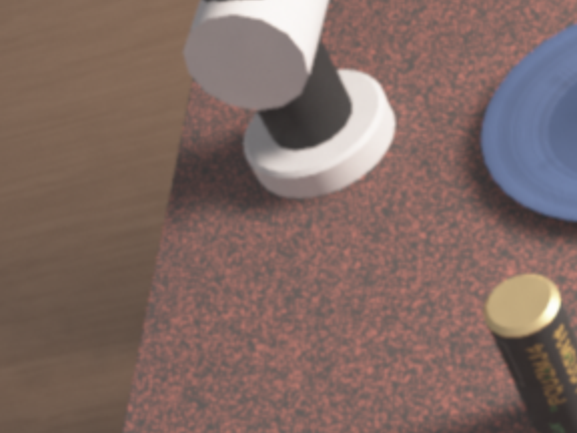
The range from the camera to pixel column 547, row 415 is 1.01 m.
The z-distance from the camera to pixel column 535, row 399 is 1.00 m.
In this image, the depth of pixel column 505, row 167 is roughly 1.23 m.
The estimated distance from pixel column 505, row 167 to pixel column 569, row 43 is 0.16 m.
Pixel column 303, row 81 lies at roughly 1.23 m from the camera.
A string stretched from pixel column 547, row 415 to pixel column 337, row 1 would measure 0.64 m.
